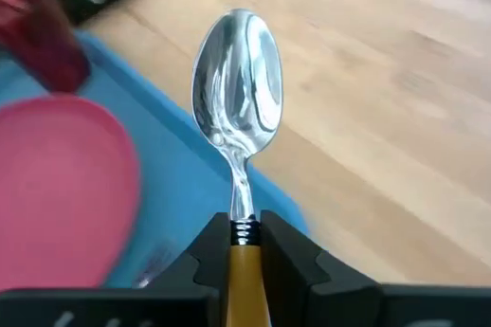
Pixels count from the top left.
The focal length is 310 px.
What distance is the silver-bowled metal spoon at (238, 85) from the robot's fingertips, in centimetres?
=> 5.1 centimetres.
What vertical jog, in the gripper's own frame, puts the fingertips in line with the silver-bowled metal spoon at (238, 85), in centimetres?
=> Up by 4.6 centimetres.
